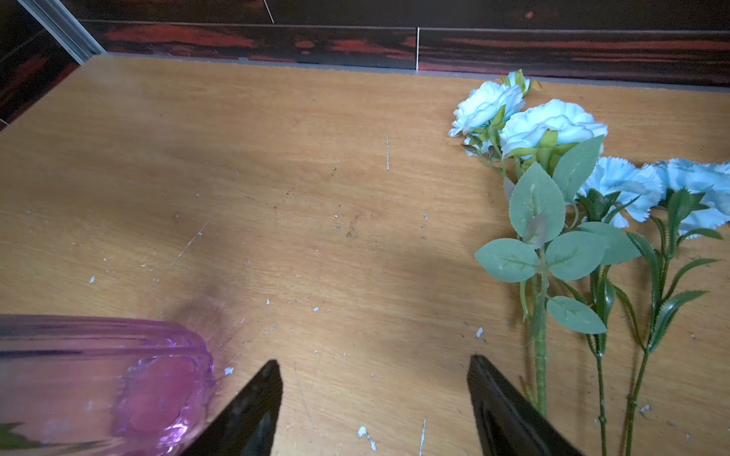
[INFO] the spot at pixel (302, 193) depth from viewpoint: 28.9 centimetres.
[INFO] viewer distance to the spot at pixel (563, 333): 19.8 centimetres.
[INFO] the spot at pixel (485, 131) camera distance: 25.5 centimetres.
[INFO] farther one between the spot at pixel (564, 425) and the spot at pixel (186, 245): The spot at pixel (186, 245).
[INFO] viewer distance to the spot at pixel (379, 306): 22.3 centimetres.
[INFO] the spot at pixel (350, 322) depth from viewpoint: 21.9 centimetres.
